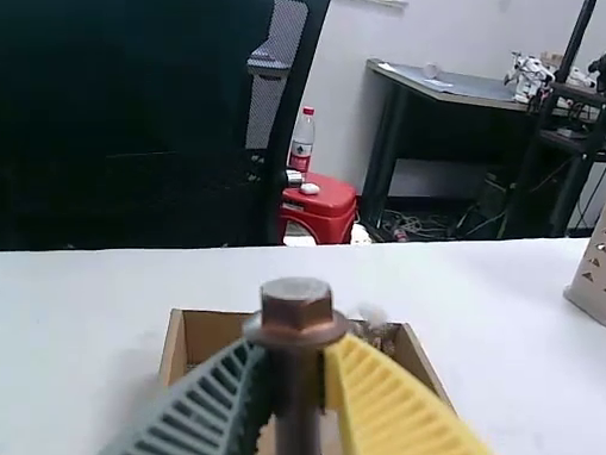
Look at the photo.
Identify whichever of pixel 189,274 and the copper bolt at pixel 294,306 lies farther from the camera.
A. the copper bolt at pixel 294,306
B. pixel 189,274
Answer:
B.
camera-to-pixel 487,64 minus camera-to-pixel 102,100?
A. 753 centimeters
B. 289 centimeters
C. 466 centimeters
D. 179 centimeters
Answer:
D.
Checking: how far is pixel 173,119 from my camera right now?
A. 26 centimeters
B. 46 centimeters
C. 80 centimeters
Answer:
C.
what is distance of pixel 343,92 to the camera
A. 113 centimeters
B. 25 centimeters
C. 53 centimeters
D. 239 centimeters
Answer:
D.
From this vantage point, how far off is pixel 325,151?
A. 24 centimeters
B. 113 centimeters
C. 52 centimeters
D. 246 centimeters
Answer:
D.
Checking: how far is pixel 351,32 from my camera right now?
A. 157 centimeters
B. 230 centimeters
Answer:
B.
What's the spatial distance between pixel 173,119 and the copper bolt at pixel 294,306?
A. 74 centimeters
B. 50 centimeters
Answer:
A.
